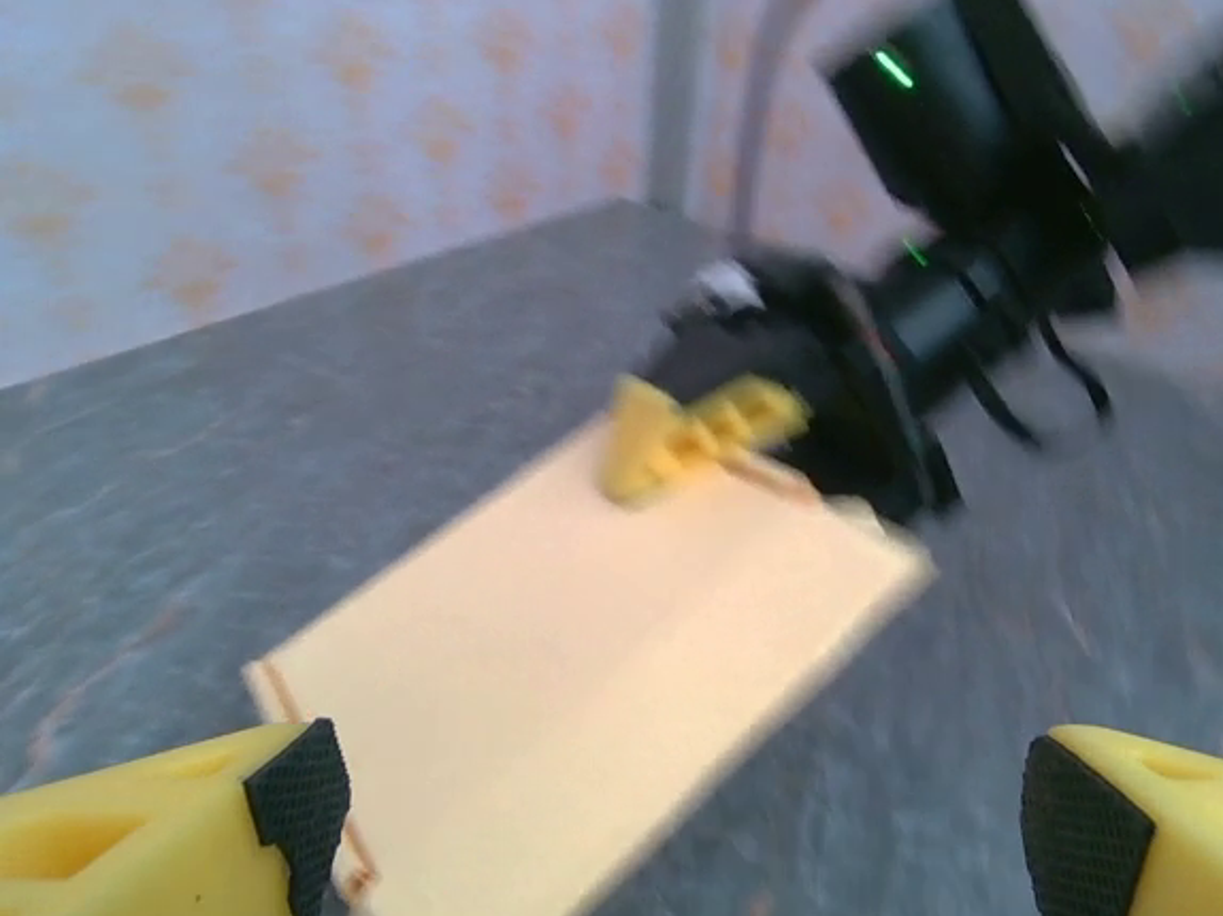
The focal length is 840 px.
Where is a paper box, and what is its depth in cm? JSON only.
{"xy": [576, 687], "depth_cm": 21.1}
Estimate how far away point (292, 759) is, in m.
0.083
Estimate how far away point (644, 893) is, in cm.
27.1
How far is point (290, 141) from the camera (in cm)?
57.7
